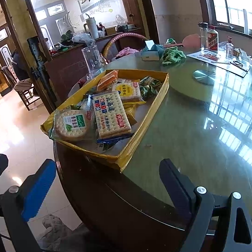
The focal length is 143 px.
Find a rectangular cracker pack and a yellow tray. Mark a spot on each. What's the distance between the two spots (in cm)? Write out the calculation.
Rectangular cracker pack: pixel (111, 113), depth ≈ 25.9 cm
Yellow tray: pixel (145, 120), depth ≈ 25.0 cm
Gap in the image plane ≈ 6.1 cm
Depth gap = 25.9 - 25.0 = 0.9 cm
Distance = sqrt(gap in the image plane^2 + depth gap^2) = sqrt(6.1^2 + 0.9^2) = 6.2 cm
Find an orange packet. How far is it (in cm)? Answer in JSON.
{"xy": [107, 80], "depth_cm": 37.0}
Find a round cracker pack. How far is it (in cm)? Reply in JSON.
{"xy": [71, 124], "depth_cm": 27.6}
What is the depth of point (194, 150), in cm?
24.5
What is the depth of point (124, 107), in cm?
30.3
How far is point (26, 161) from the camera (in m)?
1.399
